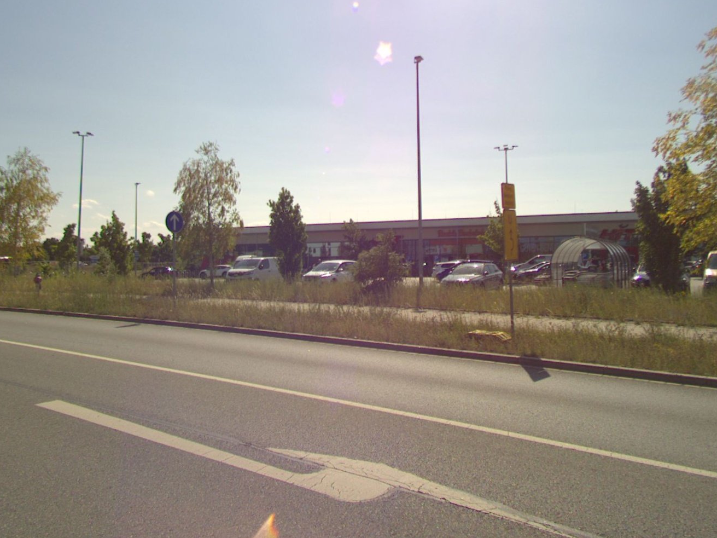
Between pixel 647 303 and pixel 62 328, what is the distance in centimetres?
1361

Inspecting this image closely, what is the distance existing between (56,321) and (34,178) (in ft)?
69.1

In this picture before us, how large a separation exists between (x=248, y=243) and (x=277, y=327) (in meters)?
11.4

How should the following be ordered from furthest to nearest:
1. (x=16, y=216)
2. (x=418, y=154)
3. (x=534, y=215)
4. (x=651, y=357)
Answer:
1. (x=534, y=215)
2. (x=16, y=216)
3. (x=418, y=154)
4. (x=651, y=357)

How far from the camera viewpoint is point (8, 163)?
29.8 meters

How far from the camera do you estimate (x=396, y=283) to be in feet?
58.4

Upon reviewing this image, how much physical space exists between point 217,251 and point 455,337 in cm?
1404

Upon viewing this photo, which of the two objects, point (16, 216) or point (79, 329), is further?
point (16, 216)

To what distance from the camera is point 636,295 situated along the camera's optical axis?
14717 millimetres

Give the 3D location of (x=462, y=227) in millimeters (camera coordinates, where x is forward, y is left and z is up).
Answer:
(65391, -12085, 4716)

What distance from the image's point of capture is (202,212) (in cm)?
2262

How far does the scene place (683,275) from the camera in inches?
768

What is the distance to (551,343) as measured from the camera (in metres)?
8.99

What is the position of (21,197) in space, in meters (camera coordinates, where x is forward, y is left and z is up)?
(29.15, 19.21, 3.91)

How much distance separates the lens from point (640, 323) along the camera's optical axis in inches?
494

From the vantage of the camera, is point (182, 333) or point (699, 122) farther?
point (699, 122)

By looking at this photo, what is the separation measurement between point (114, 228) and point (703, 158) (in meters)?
30.5

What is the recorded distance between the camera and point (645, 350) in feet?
30.7

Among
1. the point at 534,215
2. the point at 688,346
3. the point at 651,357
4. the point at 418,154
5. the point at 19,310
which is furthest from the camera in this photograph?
the point at 534,215

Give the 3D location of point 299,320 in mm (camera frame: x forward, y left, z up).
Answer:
(12069, 1330, -1119)

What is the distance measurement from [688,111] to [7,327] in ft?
54.9

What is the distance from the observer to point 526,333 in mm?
10824

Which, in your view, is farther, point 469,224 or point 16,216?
point 469,224
